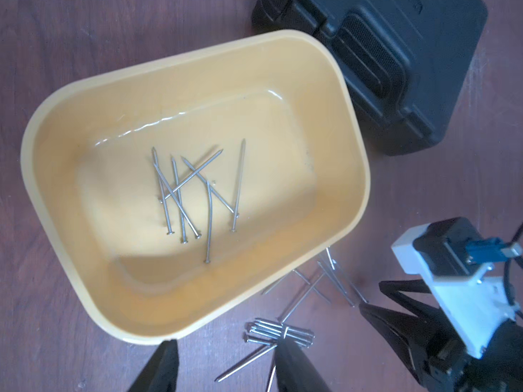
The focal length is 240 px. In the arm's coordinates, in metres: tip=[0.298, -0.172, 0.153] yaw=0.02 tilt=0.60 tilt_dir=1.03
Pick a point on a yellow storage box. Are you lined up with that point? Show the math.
Yellow storage box: at (330, 197)
Spot straight below the gripper: (178, 272)
Offset right in the image ≈ 0.147 m
Offset up in the image ≈ 0.066 m
Image right, in the arm's axes = (cos(yaw), sin(yaw)) = (cos(0.02), sin(0.02)) = (1.000, 0.020)
Image up, in the arm's axes = (-sin(yaw), cos(yaw)) = (-0.020, 1.000)
Move = offset right · image right + offset up · image up = 0.147 · (1.000, 0.020) + 0.066 · (-0.020, 1.000) = (0.146, 0.069) m
Target = tip + move = (0.298, -0.172) + (0.146, 0.069) = (0.444, -0.103) m
Length of the move = √(0.146² + 0.069²) = 0.161 m
Lined up (within 0.02 m)? 0.161 ≥ 0.02, so no
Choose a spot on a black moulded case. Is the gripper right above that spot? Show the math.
Black moulded case: at (392, 63)
Spot straight below the gripper: (178, 272)
Offset right in the image ≈ 0.196 m
Offset up in the image ≈ 0.187 m
Image right, in the arm's axes = (cos(yaw), sin(yaw)) = (cos(0.02), sin(0.02)) = (1.000, 0.020)
Image up, in the arm's axes = (-sin(yaw), cos(yaw)) = (-0.020, 1.000)
Move = offset right · image right + offset up · image up = 0.196 · (1.000, 0.020) + 0.187 · (-0.020, 1.000) = (0.192, 0.191) m
Target = tip + move = (0.298, -0.172) + (0.192, 0.191) = (0.490, 0.019) m
Length of the move = √(0.192² + 0.191²) = 0.271 m
Lined up (within 0.02 m)? 0.271 ≥ 0.02, so no
